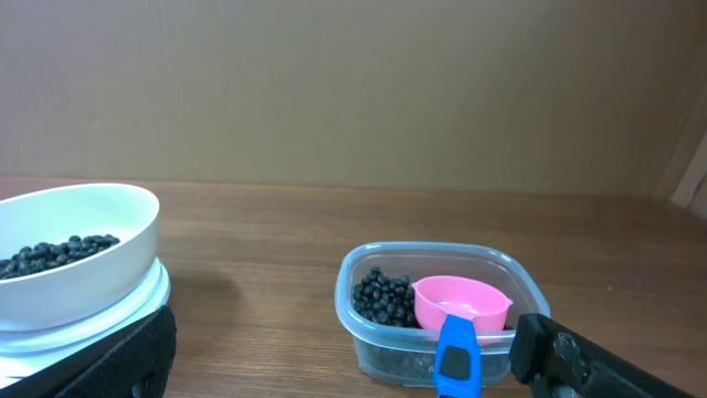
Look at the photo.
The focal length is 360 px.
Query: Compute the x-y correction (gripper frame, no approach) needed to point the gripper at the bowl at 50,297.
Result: left by 21.4cm, down by 9.8cm
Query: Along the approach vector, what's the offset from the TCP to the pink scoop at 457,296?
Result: 18.4cm
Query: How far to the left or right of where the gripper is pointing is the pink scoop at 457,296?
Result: right by 9.6cm
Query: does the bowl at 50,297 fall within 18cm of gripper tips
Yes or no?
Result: no
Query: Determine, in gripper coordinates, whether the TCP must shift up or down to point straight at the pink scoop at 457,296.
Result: down
